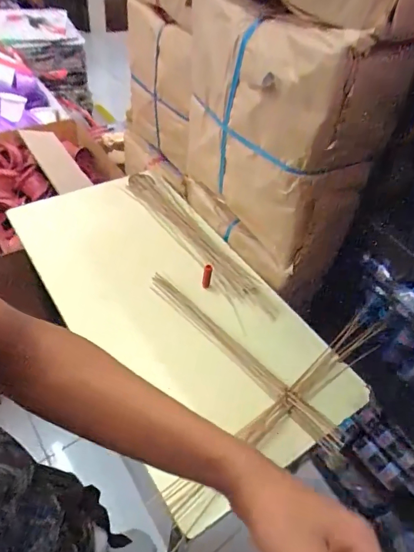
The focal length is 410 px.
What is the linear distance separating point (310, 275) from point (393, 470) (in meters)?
0.571

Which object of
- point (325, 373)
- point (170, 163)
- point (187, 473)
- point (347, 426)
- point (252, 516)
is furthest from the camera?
point (170, 163)

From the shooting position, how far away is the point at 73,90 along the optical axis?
2454 mm

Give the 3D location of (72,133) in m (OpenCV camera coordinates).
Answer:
(-0.523, -0.553, 1.582)

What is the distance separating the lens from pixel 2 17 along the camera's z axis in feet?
7.631

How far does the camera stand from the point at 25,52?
220.4 centimetres

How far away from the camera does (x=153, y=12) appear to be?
3.284ft

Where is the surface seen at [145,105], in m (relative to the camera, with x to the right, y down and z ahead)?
(-0.180, -0.500, 1.189)

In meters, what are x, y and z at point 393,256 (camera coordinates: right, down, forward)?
(0.388, -0.041, 0.845)

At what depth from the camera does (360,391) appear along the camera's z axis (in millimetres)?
722

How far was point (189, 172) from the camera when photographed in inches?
40.36

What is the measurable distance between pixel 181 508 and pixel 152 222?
0.640 metres

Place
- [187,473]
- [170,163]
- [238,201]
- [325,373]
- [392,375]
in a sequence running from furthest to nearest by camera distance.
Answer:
[170,163] → [392,375] → [238,201] → [325,373] → [187,473]

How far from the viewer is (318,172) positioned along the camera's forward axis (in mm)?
674

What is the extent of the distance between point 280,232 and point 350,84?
29.8 centimetres

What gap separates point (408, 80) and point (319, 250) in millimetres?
313

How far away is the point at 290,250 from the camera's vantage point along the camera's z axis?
2.656 ft

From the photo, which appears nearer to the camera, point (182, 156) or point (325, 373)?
point (325, 373)

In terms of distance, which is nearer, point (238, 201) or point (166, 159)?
point (238, 201)

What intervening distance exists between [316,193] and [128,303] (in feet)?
1.385

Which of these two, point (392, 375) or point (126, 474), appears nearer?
point (392, 375)

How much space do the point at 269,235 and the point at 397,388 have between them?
1.621 feet

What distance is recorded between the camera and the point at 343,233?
752 millimetres
